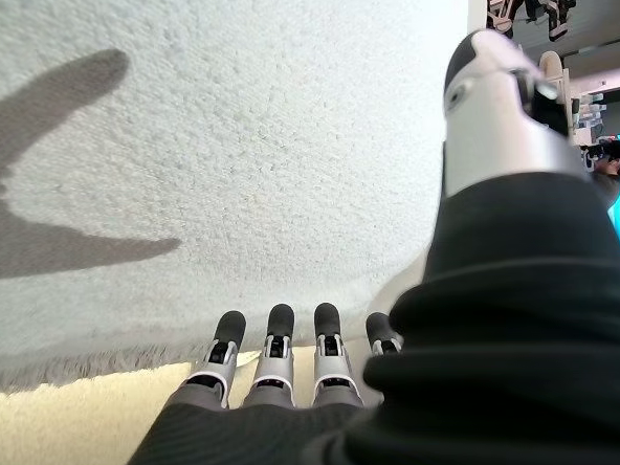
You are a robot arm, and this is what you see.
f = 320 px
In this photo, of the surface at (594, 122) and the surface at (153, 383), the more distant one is the surface at (594, 122).
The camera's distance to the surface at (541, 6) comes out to 1.8 meters.
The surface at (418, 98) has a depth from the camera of 0.3 meters.
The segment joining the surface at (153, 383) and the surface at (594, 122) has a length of 2.1 meters.
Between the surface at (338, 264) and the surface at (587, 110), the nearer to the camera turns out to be the surface at (338, 264).
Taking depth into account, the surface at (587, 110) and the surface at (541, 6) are 0.7 meters apart.
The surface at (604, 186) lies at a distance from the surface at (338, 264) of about 1.7 meters.
